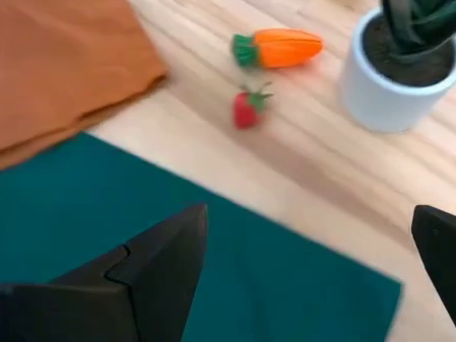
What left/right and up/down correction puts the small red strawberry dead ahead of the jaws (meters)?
0.035 metres left and 0.002 metres up
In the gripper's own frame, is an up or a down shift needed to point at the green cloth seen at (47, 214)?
down
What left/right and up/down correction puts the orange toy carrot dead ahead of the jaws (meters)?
0.007 metres left and 0.046 metres up
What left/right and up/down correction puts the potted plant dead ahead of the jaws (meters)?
0.095 metres right and 0.038 metres up
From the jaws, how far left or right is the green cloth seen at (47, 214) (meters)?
0.218 metres left
